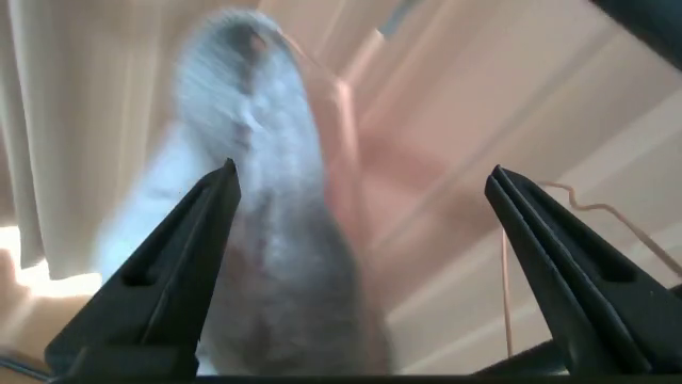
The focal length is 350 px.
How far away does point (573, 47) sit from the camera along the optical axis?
404 millimetres

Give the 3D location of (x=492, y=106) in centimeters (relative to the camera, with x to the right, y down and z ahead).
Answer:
(21.2, -12.2, 47.6)

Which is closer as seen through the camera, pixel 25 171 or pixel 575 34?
pixel 575 34

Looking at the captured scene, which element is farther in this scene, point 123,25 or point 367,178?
point 367,178

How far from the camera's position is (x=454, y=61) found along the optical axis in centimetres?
44.2

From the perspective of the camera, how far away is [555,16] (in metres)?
0.385

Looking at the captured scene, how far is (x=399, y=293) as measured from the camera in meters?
0.848

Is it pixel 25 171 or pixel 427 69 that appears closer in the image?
pixel 427 69

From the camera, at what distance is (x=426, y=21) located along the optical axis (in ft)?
1.343

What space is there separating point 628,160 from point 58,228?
1.117m

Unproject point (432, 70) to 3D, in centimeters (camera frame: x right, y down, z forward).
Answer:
(12.3, -16.3, 45.6)

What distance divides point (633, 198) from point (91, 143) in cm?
90.7

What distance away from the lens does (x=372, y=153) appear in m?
0.578

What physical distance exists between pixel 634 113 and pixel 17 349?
1.223m

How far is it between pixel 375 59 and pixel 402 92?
0.202 feet

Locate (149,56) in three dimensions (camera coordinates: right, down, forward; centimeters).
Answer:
(-26.6, -19.4, 48.0)

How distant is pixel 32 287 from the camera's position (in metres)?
0.814

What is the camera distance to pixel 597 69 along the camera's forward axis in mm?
419

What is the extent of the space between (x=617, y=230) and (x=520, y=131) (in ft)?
0.996

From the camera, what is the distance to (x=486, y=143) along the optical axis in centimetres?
52.0

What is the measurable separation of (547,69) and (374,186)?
31.2cm
